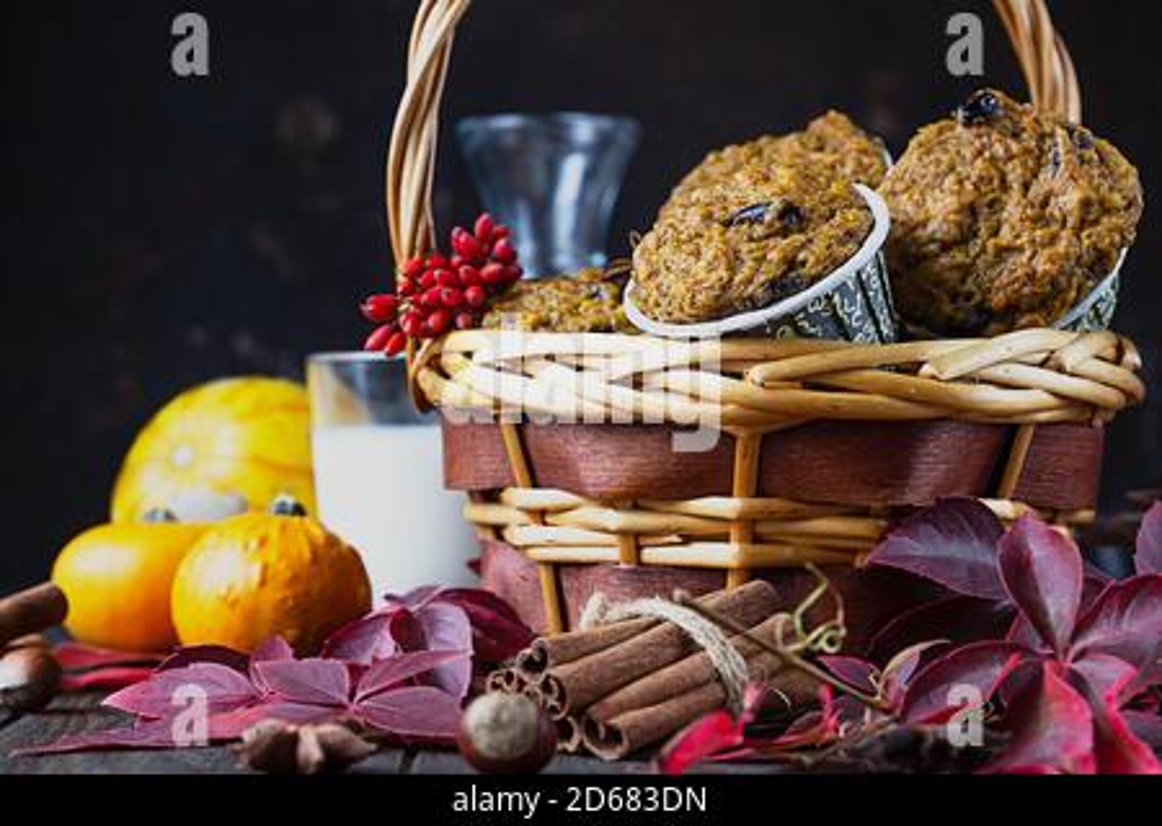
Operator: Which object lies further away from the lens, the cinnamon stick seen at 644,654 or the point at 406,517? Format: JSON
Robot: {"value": "point at 406,517"}
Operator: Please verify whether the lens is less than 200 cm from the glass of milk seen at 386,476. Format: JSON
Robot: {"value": true}
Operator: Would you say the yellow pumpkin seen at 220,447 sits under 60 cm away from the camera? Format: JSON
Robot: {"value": false}
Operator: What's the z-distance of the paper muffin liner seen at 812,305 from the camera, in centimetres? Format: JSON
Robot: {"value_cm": 63.9}
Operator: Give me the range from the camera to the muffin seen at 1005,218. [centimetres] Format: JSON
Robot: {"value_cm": 66.9}
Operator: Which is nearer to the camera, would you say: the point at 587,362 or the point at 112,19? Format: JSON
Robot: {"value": "point at 587,362"}
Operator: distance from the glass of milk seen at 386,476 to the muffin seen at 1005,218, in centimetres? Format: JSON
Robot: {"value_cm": 23.2}
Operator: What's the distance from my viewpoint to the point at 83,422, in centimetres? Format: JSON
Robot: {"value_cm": 117.9}
